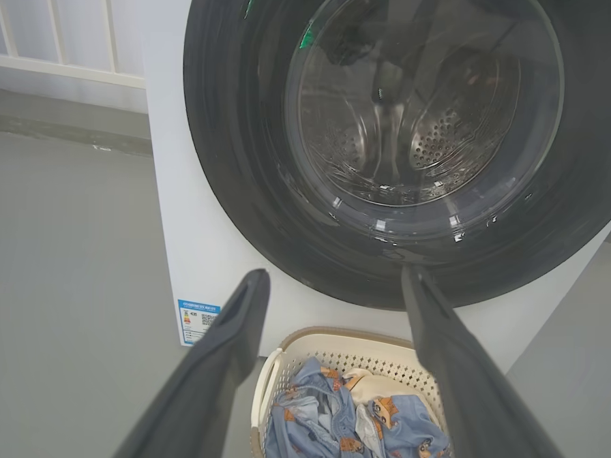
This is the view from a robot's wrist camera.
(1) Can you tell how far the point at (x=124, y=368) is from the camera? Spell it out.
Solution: sixty centimetres
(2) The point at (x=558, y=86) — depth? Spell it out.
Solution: thirty-one centimetres
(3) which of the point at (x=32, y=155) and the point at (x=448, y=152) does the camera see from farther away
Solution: the point at (x=32, y=155)
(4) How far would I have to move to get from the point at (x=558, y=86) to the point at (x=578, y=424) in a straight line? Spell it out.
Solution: sixty-two centimetres
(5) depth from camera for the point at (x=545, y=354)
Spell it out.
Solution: seventy centimetres
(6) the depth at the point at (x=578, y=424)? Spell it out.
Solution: fifty-seven centimetres
